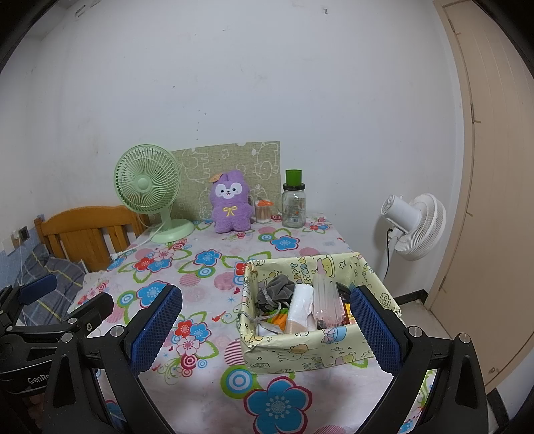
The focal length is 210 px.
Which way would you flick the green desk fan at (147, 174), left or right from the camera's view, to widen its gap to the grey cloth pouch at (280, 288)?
Left
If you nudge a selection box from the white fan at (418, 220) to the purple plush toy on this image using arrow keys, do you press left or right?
Left
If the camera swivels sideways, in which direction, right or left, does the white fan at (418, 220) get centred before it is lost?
Right
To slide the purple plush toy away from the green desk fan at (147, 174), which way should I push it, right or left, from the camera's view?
Right
